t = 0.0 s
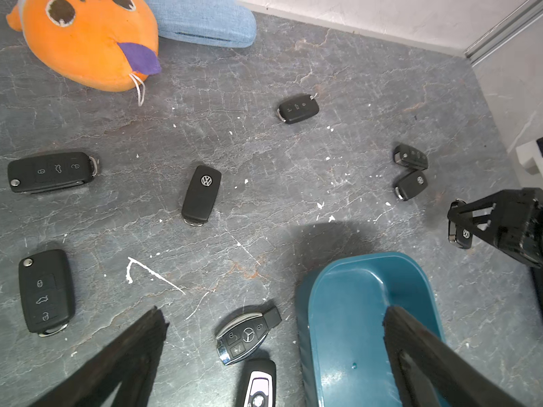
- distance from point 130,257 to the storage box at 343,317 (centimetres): 26.1
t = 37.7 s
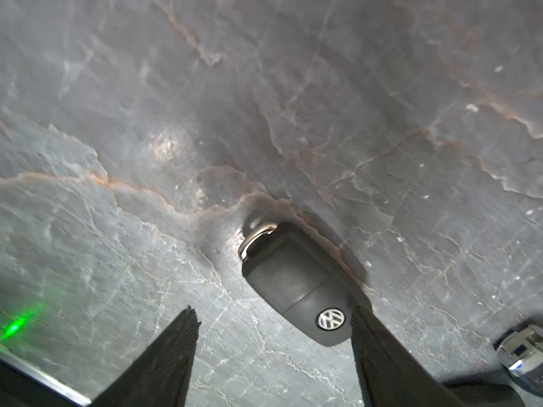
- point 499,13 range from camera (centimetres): 7.7
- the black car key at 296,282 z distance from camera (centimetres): 10.0
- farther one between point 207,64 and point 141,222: point 141,222
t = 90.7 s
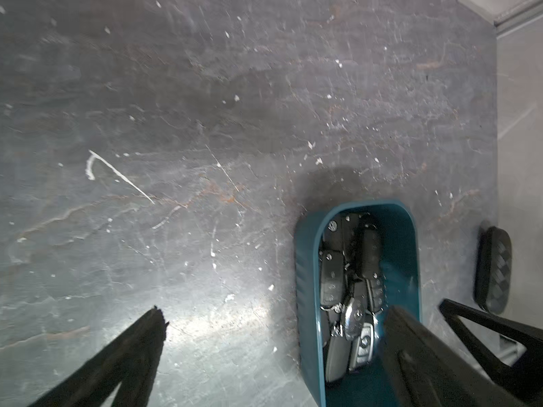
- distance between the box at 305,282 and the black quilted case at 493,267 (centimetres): 44.6
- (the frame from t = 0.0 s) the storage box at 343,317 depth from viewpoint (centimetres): 29.6
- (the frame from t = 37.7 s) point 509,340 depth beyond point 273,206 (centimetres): 2.8
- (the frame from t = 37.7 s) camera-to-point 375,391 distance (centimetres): 8.2
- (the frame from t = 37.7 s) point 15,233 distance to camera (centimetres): 10.7
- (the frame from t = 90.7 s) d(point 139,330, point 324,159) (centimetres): 28.6
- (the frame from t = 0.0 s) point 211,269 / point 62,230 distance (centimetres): 15.5
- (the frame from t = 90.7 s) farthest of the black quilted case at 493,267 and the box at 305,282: black quilted case
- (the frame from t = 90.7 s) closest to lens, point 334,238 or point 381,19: point 334,238
